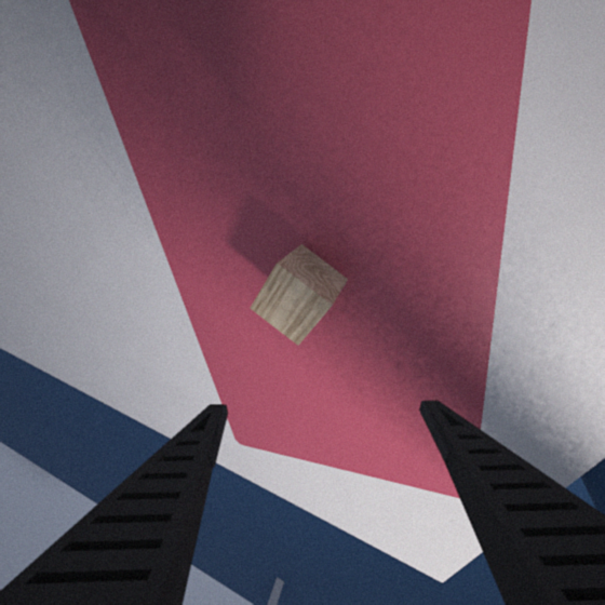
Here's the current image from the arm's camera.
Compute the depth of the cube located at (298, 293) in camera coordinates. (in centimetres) 20.6 cm.
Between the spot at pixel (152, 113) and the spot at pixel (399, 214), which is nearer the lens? The spot at pixel (399, 214).
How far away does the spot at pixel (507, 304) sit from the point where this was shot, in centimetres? 20.5 cm.
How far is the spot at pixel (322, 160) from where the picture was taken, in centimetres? 20.6 cm.
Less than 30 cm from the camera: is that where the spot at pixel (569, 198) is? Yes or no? Yes.
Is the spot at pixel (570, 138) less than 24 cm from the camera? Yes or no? Yes.
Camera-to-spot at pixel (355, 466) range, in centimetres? 34.6 cm.
